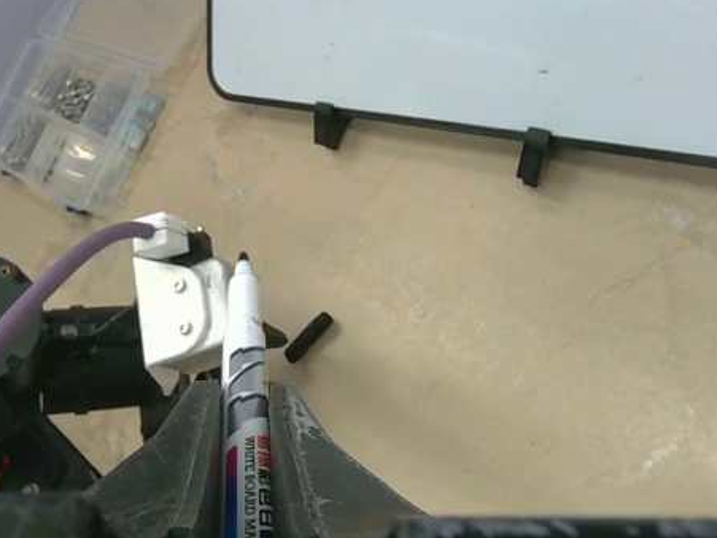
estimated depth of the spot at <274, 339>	45.6 cm
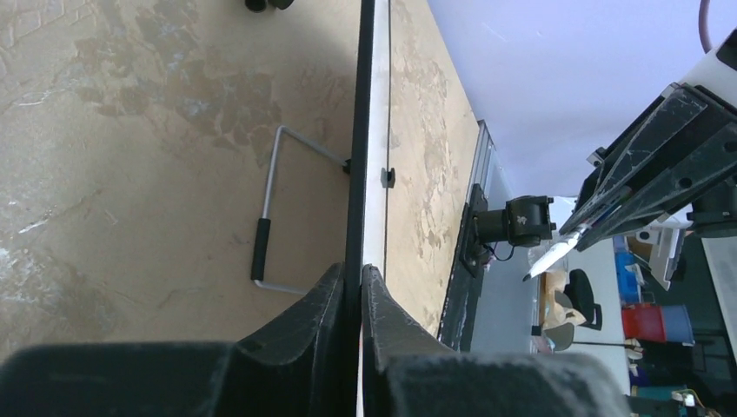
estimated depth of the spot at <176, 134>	27.0 cm
